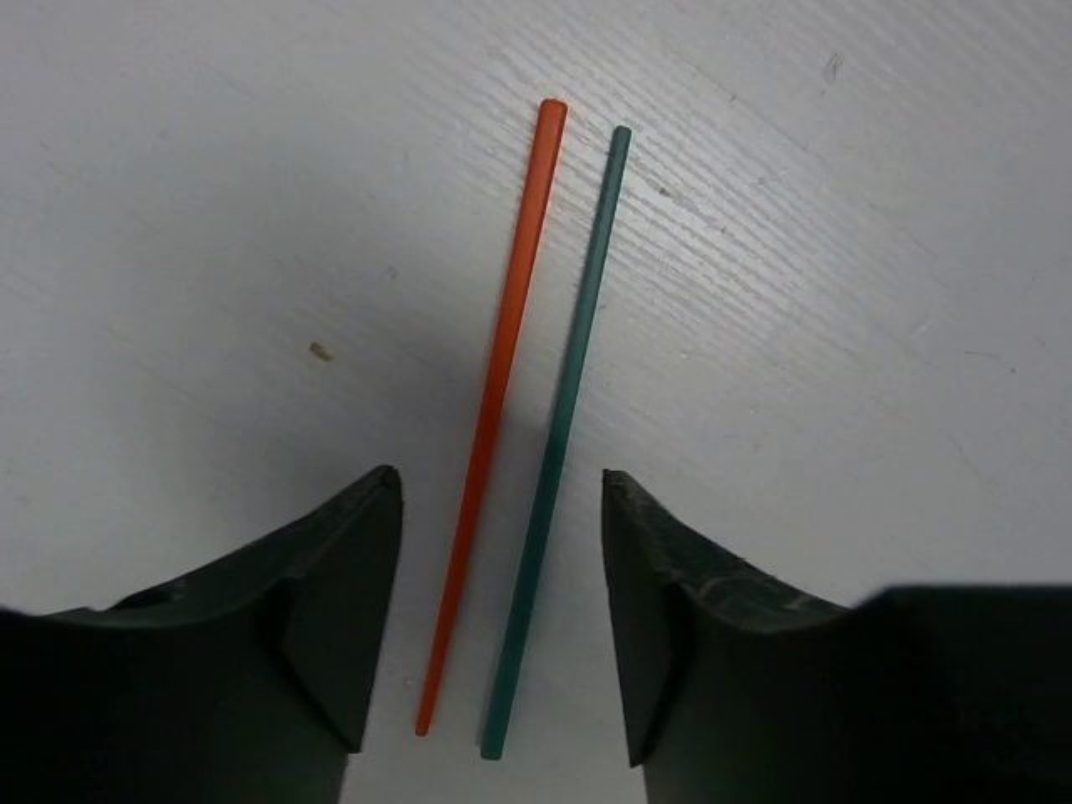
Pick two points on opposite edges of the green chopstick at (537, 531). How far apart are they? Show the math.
Physical span ~ 19.1 cm
Edges: (489, 759), (623, 128)
Span in the image = sqrt((623 - 489)**2 + (759 - 128)**2) = 645 px
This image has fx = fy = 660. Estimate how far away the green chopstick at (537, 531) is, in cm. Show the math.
Depth = focal length * physical span / span in the image = 660 * 19.1 / 645 = 19.5 cm
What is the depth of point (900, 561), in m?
0.197
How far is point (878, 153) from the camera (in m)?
0.170
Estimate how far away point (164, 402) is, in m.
0.184
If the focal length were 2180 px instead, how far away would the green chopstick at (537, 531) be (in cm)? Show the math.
Depth = focal length * physical span / span in the image = 2180 * 19.1 / 645 = 64.6 cm
